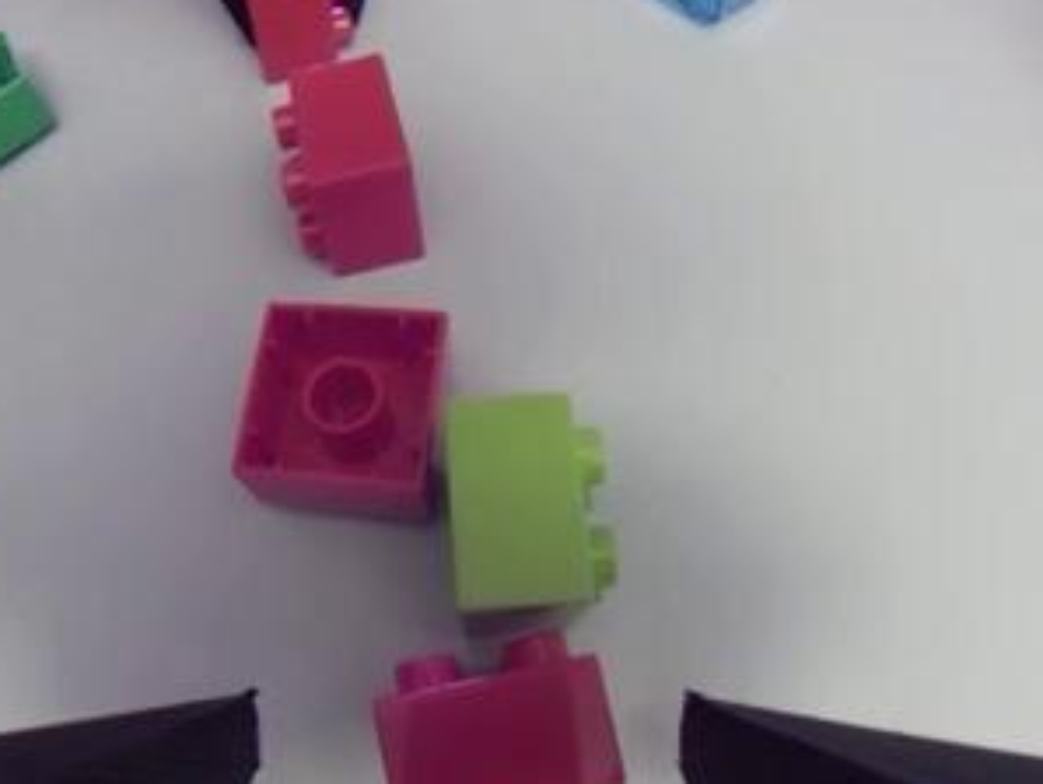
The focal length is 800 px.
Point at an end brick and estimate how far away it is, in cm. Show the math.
Pixel: (495, 733)
Opposite edges: (382, 753), (607, 703)
Apparent size = sqrt((607 - 382)^2 + (753 - 703)^2) = 230 px
True size ≈ 3.2 cm
Depth = focal length * true size / apparent size = 800 * 3.2 / 230 = 11.1 cm
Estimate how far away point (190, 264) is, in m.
0.161
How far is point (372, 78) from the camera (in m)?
0.136
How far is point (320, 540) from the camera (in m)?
0.144
